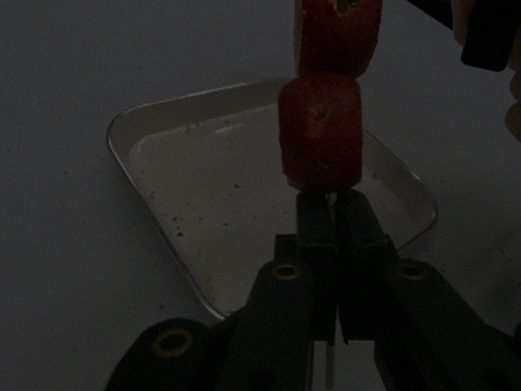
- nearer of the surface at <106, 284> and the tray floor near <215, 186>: the surface at <106, 284>
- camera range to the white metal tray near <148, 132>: 22 cm
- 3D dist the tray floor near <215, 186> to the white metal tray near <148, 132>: 6 cm
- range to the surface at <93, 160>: 20 cm
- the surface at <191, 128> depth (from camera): 23 cm
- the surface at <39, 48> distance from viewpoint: 26 cm
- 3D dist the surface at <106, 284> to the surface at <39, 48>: 20 cm
